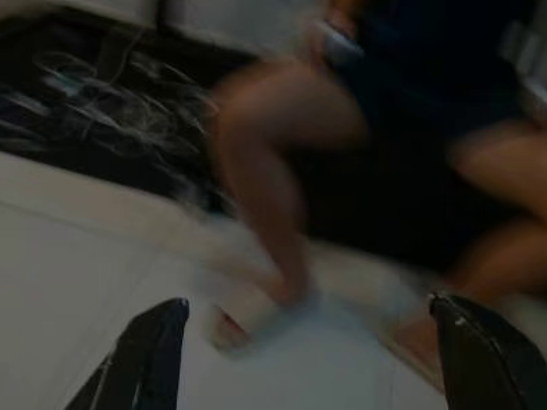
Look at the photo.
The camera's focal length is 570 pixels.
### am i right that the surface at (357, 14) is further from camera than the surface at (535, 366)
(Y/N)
Y

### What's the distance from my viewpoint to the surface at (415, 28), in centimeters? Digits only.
92.1

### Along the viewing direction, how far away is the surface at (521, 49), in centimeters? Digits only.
94.4

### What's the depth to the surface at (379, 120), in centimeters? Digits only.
97.6

